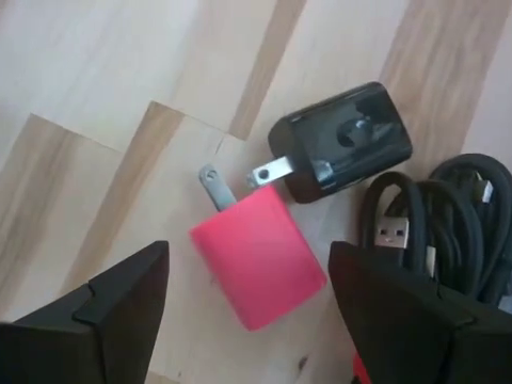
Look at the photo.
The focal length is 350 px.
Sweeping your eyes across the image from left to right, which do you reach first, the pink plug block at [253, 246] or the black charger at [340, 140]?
The pink plug block.

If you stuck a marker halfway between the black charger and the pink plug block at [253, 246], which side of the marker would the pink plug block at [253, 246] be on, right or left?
Left.

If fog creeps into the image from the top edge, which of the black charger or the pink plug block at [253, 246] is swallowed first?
The black charger.

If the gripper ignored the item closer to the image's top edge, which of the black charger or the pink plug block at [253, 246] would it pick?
The pink plug block.

